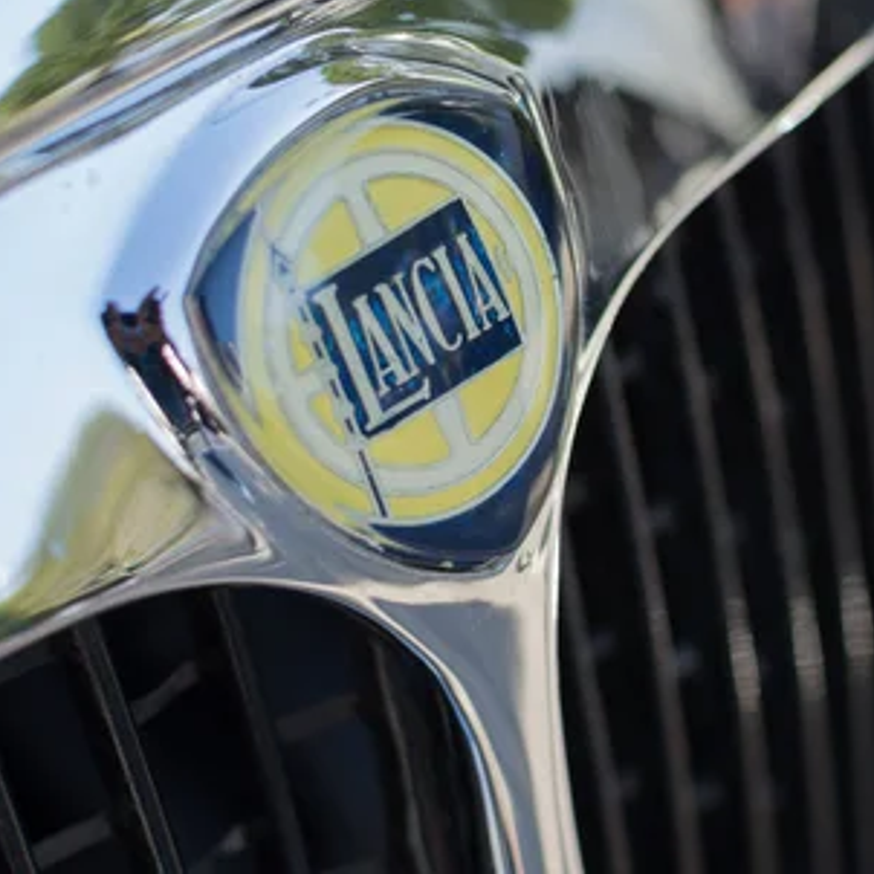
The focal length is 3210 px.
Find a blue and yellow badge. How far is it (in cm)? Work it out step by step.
Pixel: (397, 325)
Opposite edges: (368, 111), (432, 562)
Apparent size = √((432 - 368)² + (562 - 111)²) = 456 px
Physical size ≈ 6.0 cm
Depth = focal length · physical size / apparent size = 3210 · 6.0 / 456 = 42.2 cm
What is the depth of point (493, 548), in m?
0.438
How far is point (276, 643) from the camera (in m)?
0.442
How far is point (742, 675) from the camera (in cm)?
52.2
